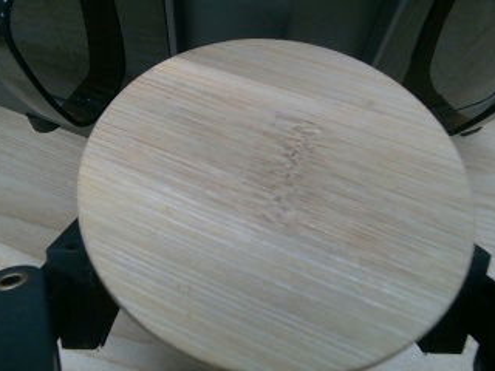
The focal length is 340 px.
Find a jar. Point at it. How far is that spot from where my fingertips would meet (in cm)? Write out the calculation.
Where the fingertips would meet: pixel (245, 204), depth ≈ 11.2 cm
Jar: pixel (274, 203), depth ≈ 6.5 cm
Ahead = object depth − fingertip depth = 6.5 − 11.2 = -4.7 cm
Right of the fingertips ≈ 0.2 cm
Down from the fingertips ≈ -0.3 cm
Distance = √(ahead² + right² + down²) = √((-4.7)² + 0.2² + (-0.3)²) = 4.7 cm
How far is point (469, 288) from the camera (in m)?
0.074
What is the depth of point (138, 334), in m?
0.129
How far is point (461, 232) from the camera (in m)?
0.062
